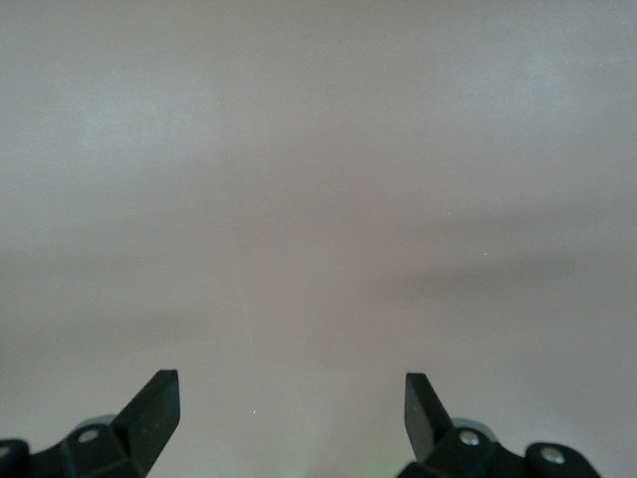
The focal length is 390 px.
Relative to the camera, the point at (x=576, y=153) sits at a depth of 517 mm.
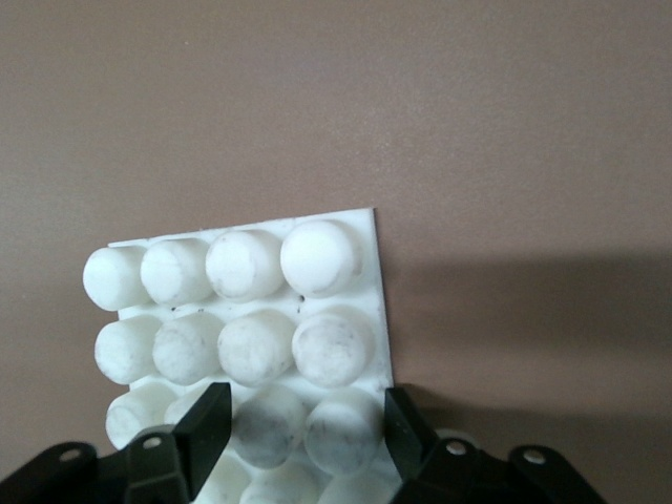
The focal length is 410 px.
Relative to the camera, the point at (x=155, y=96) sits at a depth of 177 mm.
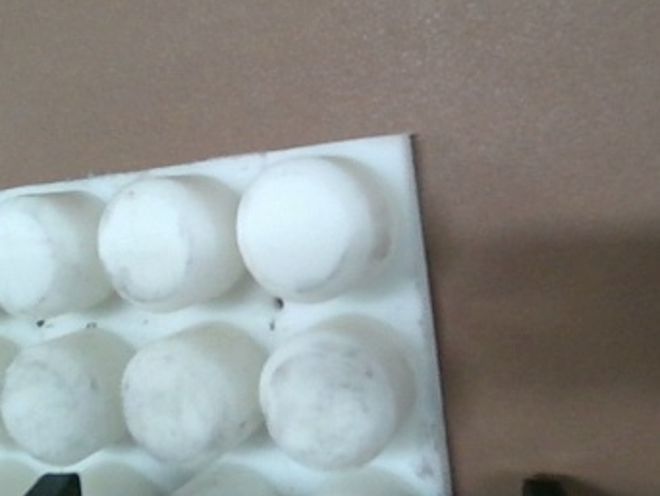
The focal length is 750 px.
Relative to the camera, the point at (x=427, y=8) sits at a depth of 143 mm.
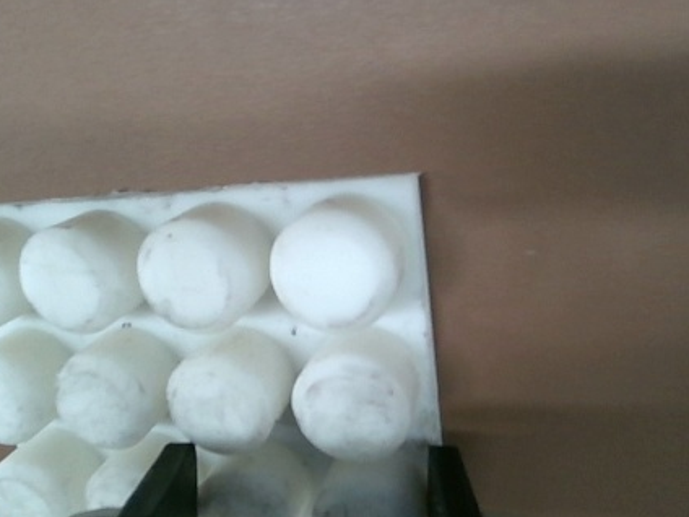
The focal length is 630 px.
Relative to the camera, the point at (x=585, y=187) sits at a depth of 131 mm.
